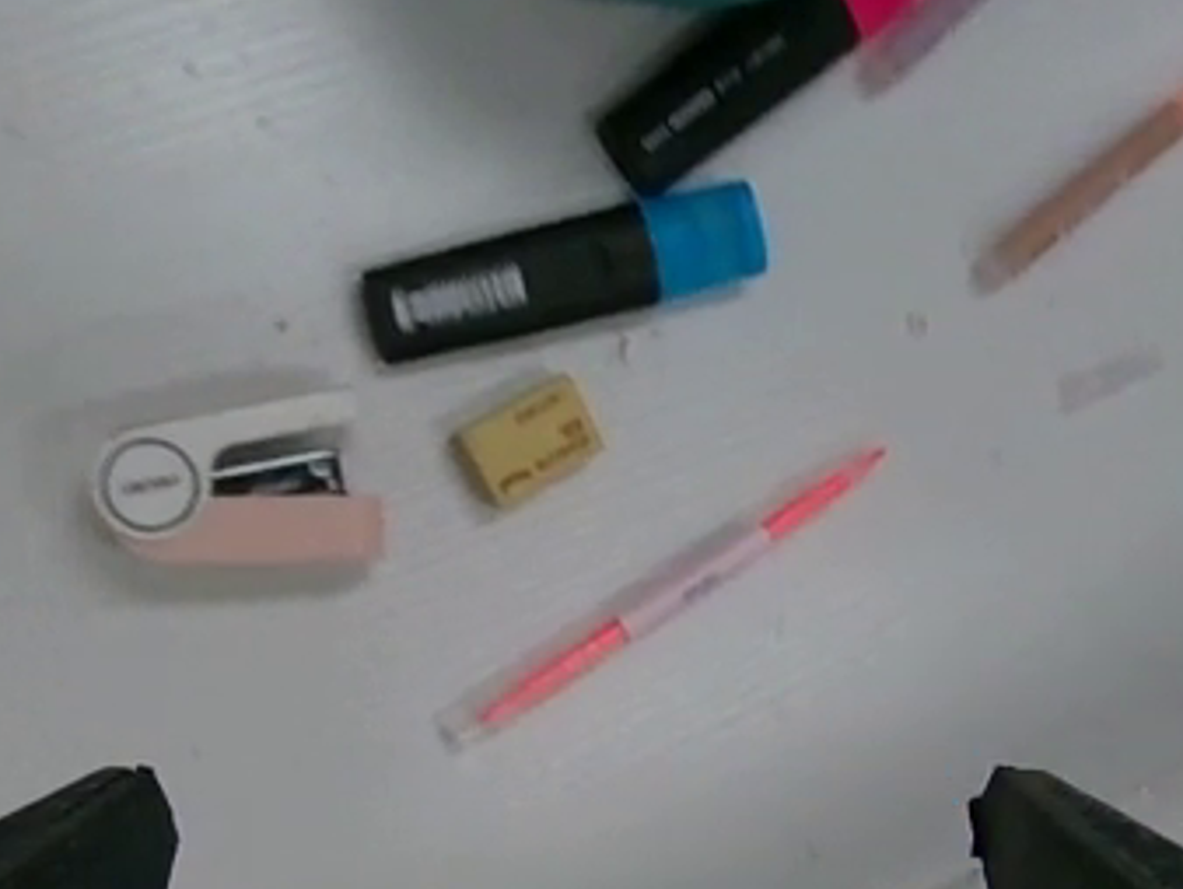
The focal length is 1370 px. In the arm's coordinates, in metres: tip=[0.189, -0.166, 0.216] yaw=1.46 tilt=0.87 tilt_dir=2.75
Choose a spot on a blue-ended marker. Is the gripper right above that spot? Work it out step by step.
Blue-ended marker: at (628, 260)
Where the gripper would land: (346, 667)
Offset right in the picture ≈ 0.069 m
Offset up in the picture ≈ 0.102 m
Picture right, in the arm's axes = (cos(yaw), sin(yaw)) = (cos(1.46), sin(1.46)) = (0.111, 0.994)
Picture up, in the arm's axes = (-sin(yaw), cos(yaw)) = (-0.994, 0.111)
Move = offset right × picture right + offset up × picture up = 0.069 × (0.111, 0.994) + 0.102 × (-0.994, 0.111) = (-0.094, 0.080) m
Goal = tip + move = (0.189, -0.166) + (-0.094, 0.080) = (0.095, -0.086) m
Length of the move = √((-0.094)² + 0.080²) = 0.123 m
Lined up (within 0.02 m)? 0.123 ≥ 0.02, so no
